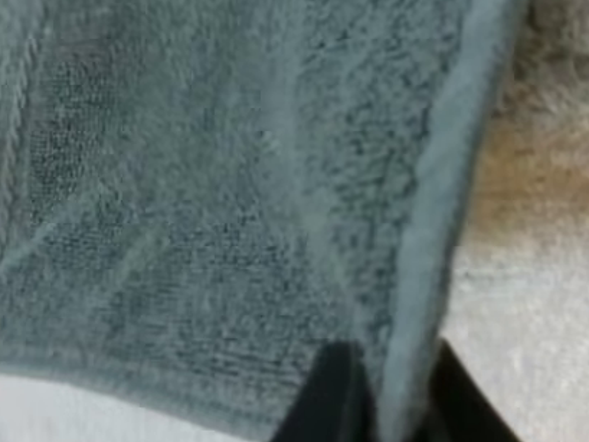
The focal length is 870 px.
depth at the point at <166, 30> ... 28.5 centimeters
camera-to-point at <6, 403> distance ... 46.0 centimeters
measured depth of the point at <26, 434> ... 44.9 centimeters
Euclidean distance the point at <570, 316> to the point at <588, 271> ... 1.3 centimeters
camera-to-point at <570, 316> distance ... 21.0 centimeters
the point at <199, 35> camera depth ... 27.4 centimeters
